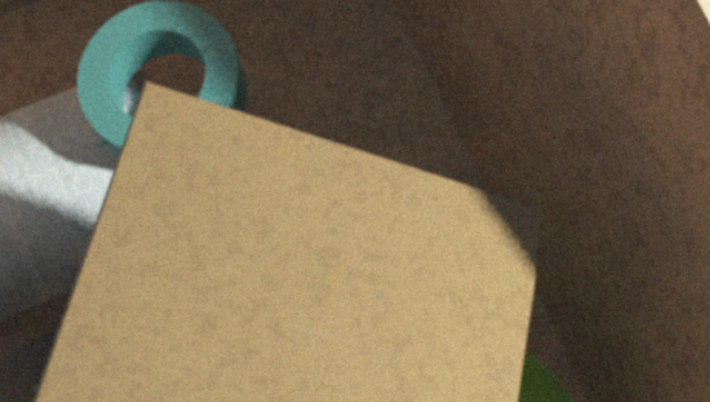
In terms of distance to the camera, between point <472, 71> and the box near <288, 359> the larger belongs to point <472, 71>.
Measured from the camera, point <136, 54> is 0.466 m away.
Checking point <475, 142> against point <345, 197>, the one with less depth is point <345, 197>.
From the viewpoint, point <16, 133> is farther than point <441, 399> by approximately 0.118 m.
